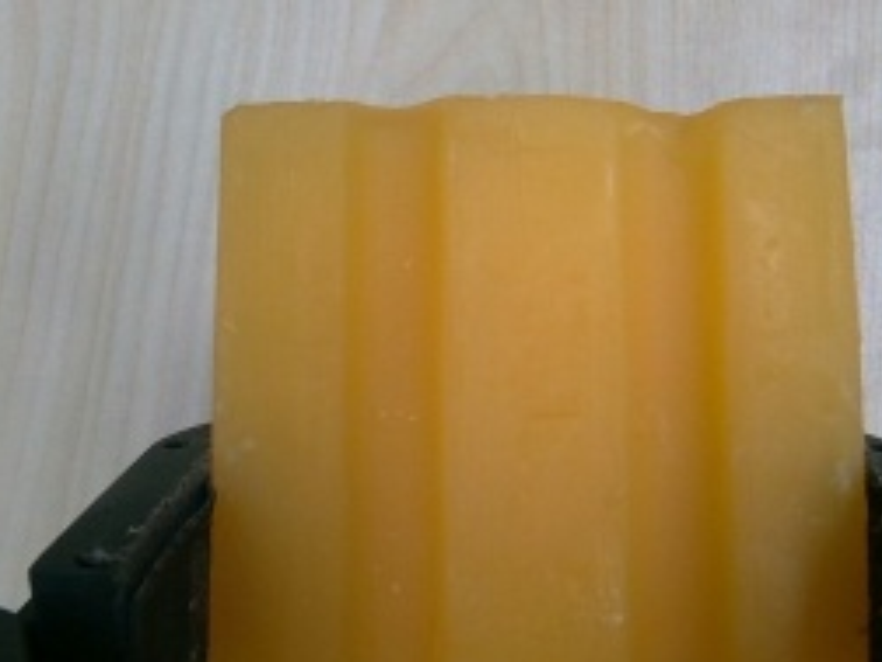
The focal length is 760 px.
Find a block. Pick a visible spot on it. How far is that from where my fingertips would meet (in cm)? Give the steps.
Where the fingertips would meet: pixel (516, 471), depth ≈ 11.4 cm
Block: pixel (544, 474), depth ≈ 7.6 cm
Forward = object depth − fingertip depth = 7.6 − 11.4 = -3.8 cm
Right of the fingertips ≈ 0.0 cm
Down from the fingertips ≈ -0.2 cm
Total distance = √(forward² + right² + down²) = √((-3.8)² + 0.0² + (-0.2)²) = 3.8 cm
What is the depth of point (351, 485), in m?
0.08
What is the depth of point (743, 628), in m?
0.08
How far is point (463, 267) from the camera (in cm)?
7.7
